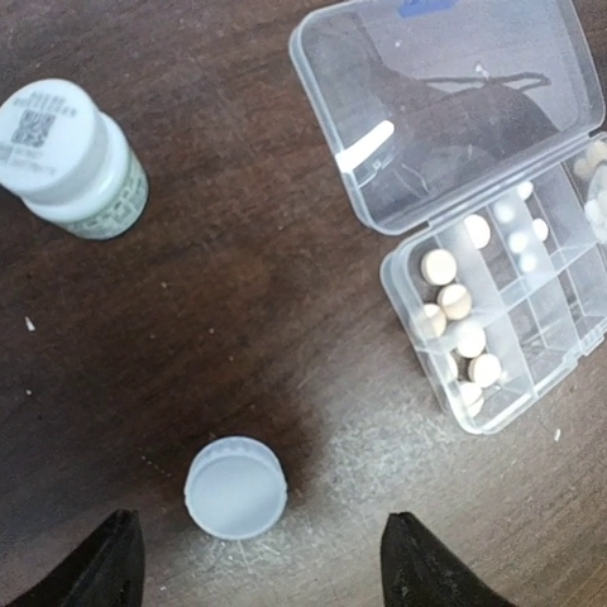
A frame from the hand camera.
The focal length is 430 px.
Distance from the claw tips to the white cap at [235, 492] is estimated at 22 mm.
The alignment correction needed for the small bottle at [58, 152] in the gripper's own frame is 41 mm left and 86 mm up.
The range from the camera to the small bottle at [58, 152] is 73 mm.
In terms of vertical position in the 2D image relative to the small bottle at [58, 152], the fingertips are further down.
